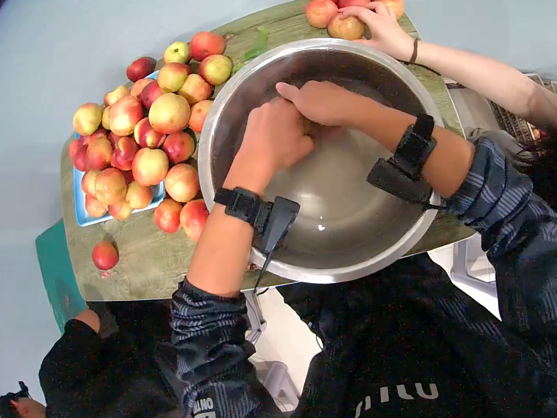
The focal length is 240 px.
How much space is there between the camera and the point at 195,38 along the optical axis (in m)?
0.39

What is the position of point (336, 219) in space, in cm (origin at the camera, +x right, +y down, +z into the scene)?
(9.1, 1.7, 36.9)

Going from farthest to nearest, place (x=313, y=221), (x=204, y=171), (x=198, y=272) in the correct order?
1. (x=313, y=221)
2. (x=204, y=171)
3. (x=198, y=272)

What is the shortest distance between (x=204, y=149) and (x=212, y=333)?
24.8 centimetres

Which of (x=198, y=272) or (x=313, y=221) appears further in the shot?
(x=313, y=221)

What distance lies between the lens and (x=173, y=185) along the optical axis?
0.41 metres

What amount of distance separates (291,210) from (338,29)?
334 millimetres

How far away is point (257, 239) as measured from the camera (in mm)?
301

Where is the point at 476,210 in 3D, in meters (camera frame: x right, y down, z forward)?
(0.214, 0.000, 0.195)

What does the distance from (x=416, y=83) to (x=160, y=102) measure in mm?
392

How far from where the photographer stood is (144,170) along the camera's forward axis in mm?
367

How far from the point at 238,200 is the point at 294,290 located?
32.6cm

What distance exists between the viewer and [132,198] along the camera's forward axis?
1.362 ft

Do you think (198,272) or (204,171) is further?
(204,171)

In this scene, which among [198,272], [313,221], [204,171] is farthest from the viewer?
[313,221]

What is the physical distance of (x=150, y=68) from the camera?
455 mm

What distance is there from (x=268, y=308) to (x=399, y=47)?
4.331 feet

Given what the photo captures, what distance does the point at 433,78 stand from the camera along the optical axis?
0.33 m

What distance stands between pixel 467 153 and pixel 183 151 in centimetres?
44.5

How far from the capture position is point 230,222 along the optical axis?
27.8cm

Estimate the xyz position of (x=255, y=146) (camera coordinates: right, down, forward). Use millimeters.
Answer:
(-31, -79, 301)

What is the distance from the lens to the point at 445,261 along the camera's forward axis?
101.0 centimetres
